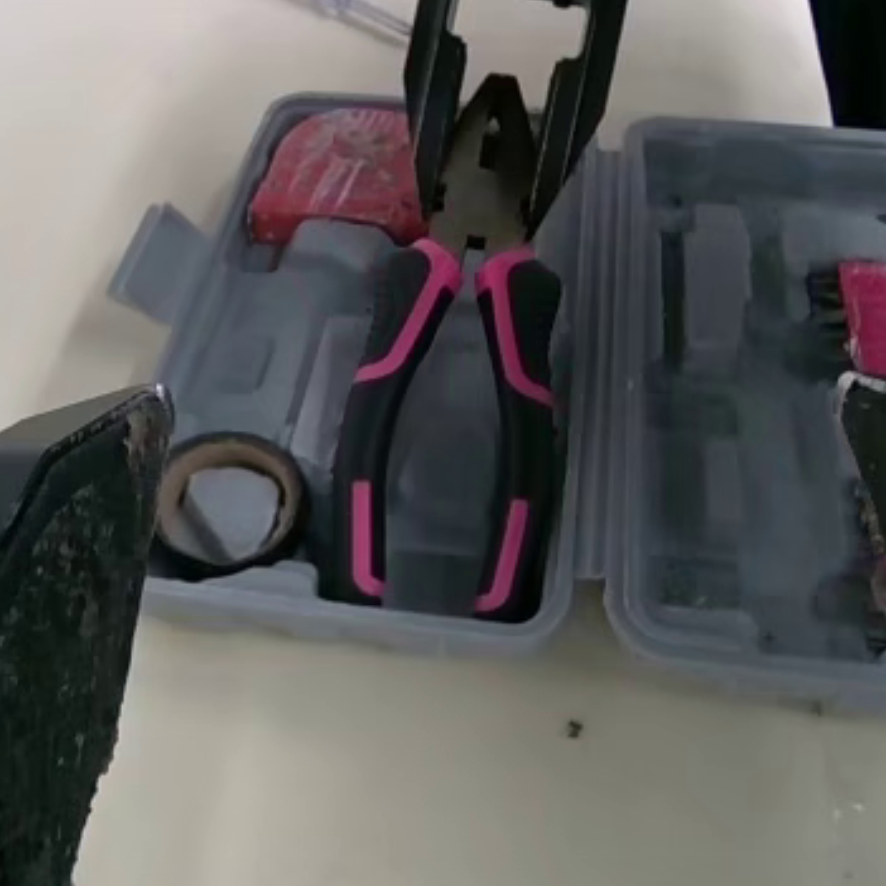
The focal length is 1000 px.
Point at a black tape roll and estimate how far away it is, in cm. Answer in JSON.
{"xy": [188, 538], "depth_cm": 23.8}
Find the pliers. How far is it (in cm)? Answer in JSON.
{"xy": [490, 155], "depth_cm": 30.3}
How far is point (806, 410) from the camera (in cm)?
25.8
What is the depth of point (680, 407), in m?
0.26
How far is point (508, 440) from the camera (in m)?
0.24
